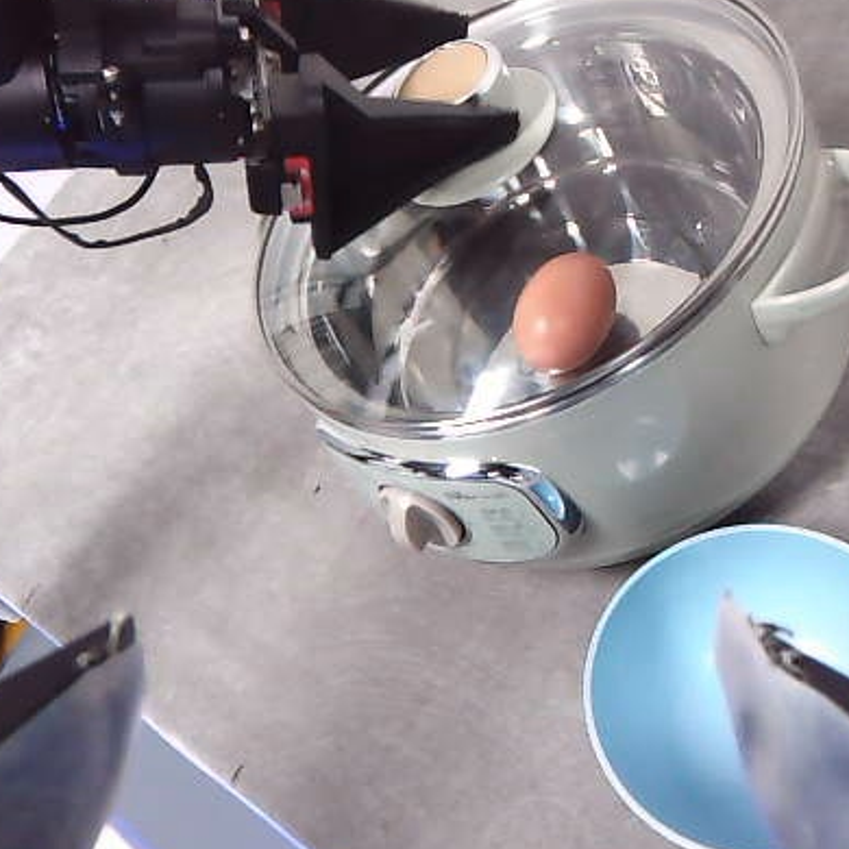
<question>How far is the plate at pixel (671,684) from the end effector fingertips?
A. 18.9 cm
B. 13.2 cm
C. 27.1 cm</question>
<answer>C</answer>
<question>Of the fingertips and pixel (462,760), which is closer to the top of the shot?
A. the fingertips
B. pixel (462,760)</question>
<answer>A</answer>
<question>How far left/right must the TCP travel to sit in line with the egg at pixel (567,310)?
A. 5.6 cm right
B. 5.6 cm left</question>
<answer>A</answer>
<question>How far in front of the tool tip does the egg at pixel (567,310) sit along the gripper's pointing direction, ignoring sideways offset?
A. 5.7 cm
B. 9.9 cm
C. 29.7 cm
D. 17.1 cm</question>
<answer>C</answer>
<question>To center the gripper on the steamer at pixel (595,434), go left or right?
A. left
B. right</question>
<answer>B</answer>
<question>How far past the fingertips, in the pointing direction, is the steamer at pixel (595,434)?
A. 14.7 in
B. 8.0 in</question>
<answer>B</answer>
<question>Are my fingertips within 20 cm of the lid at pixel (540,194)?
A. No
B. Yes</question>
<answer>A</answer>
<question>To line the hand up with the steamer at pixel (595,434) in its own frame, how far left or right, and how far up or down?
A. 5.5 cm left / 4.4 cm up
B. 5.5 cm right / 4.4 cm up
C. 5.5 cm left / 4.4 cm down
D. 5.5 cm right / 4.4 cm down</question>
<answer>D</answer>
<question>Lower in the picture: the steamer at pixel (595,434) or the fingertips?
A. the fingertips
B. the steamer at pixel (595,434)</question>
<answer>A</answer>
